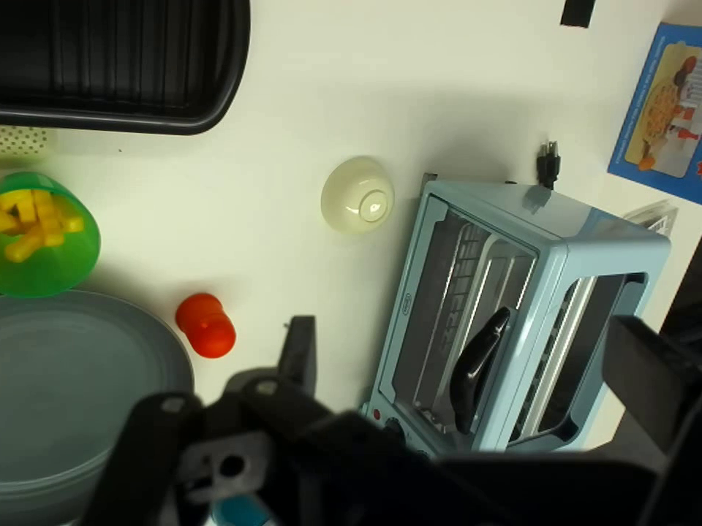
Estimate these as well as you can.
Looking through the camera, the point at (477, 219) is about fifty-one centimetres away.
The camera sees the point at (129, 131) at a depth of forty-one centimetres.
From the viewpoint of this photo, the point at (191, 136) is forty-five centimetres away.
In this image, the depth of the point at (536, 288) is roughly forty-six centimetres.
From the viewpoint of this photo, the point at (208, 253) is fifty centimetres away.
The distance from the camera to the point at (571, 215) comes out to fifty-six centimetres.
